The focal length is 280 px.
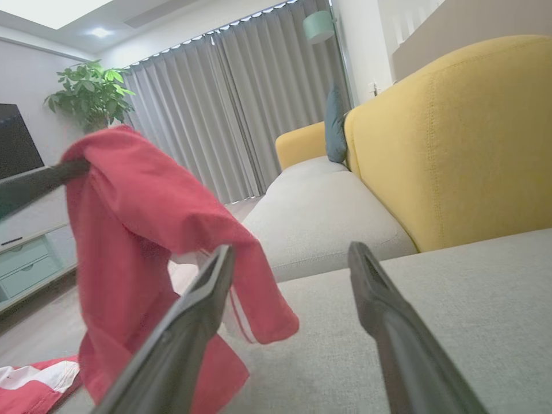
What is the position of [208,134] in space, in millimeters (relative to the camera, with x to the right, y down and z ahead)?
(-911, -979, 3971)

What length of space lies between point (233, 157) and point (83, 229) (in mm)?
3854

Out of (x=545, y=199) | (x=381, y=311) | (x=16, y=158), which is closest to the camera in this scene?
(x=381, y=311)

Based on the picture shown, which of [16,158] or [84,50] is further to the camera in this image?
[84,50]

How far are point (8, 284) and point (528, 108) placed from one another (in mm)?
2727

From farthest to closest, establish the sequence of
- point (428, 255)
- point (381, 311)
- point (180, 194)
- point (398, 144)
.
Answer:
point (398, 144) → point (428, 255) → point (180, 194) → point (381, 311)

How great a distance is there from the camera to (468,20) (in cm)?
82.8

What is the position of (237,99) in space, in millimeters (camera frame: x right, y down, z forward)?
(-499, -1392, 3816)

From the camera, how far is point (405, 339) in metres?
0.066

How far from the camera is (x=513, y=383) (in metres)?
0.197

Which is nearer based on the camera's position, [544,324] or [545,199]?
[544,324]

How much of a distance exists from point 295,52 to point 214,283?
3.989 metres

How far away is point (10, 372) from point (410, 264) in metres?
0.643

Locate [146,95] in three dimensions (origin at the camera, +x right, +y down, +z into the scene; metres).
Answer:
(-1.734, -1.493, 3.990)

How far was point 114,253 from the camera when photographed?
218mm

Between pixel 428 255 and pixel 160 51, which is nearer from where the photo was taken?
pixel 428 255

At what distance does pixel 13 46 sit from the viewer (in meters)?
2.781

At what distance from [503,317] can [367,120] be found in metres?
0.935

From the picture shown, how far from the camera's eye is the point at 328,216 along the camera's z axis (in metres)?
0.832

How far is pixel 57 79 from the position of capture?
3.204 metres

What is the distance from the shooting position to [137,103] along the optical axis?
403.4 centimetres

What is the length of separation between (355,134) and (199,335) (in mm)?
1497

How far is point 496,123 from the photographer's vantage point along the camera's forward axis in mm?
478
